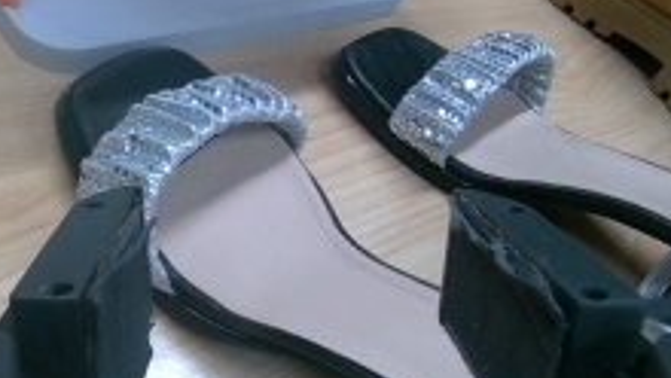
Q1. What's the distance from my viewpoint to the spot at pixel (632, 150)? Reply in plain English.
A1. The distance between the lens and the spot at pixel (632, 150) is 0.415 m.

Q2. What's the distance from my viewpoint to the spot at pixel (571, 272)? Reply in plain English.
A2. The distance between the lens and the spot at pixel (571, 272) is 0.086 m.

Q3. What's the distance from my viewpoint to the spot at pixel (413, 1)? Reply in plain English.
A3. The distance between the lens and the spot at pixel (413, 1) is 0.429 m.

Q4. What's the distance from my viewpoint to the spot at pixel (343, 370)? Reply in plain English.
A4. The distance between the lens and the spot at pixel (343, 370) is 0.194 m.

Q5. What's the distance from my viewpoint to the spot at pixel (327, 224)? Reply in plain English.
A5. The distance between the lens and the spot at pixel (327, 224) is 0.245 m.

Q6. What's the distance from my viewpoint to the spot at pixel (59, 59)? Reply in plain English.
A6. The distance between the lens and the spot at pixel (59, 59) is 0.258 m.

